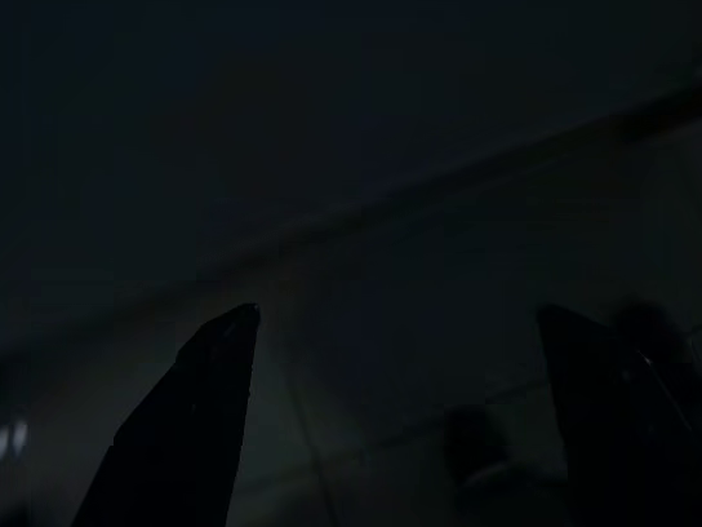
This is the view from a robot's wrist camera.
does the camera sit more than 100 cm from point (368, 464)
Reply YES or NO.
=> NO
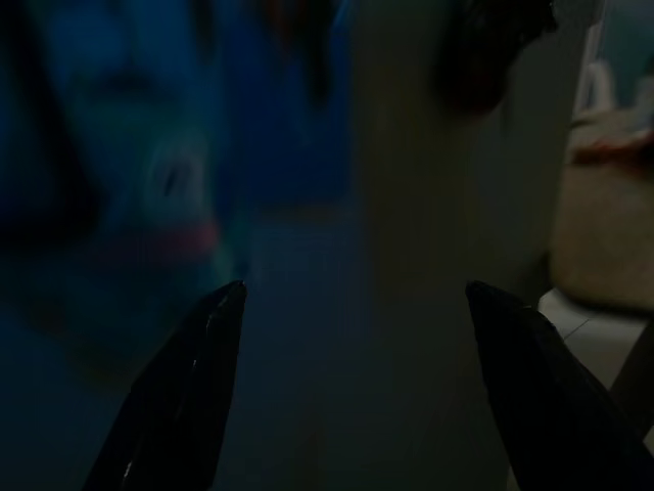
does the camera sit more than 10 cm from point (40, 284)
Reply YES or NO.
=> YES
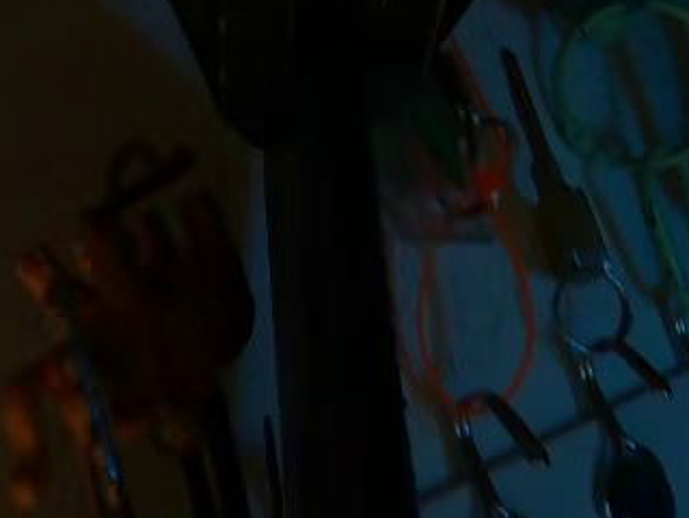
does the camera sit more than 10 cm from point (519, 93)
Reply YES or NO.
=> YES
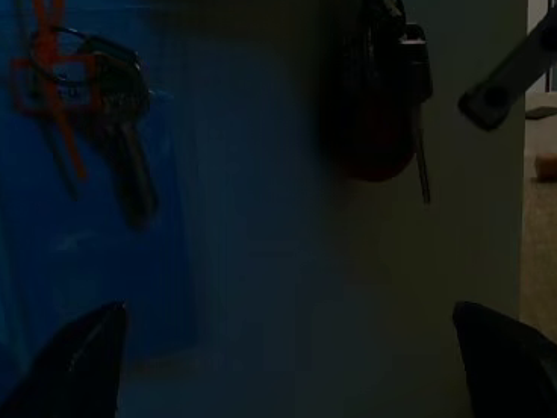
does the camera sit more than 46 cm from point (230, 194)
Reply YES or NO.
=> NO
